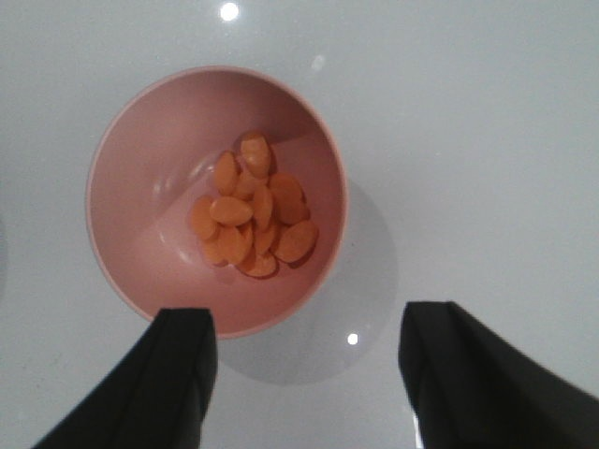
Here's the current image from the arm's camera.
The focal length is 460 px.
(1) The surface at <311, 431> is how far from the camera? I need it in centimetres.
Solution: approximately 27.6 centimetres
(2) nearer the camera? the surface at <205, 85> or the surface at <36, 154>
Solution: the surface at <205, 85>
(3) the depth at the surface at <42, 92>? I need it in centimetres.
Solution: approximately 32.2 centimetres
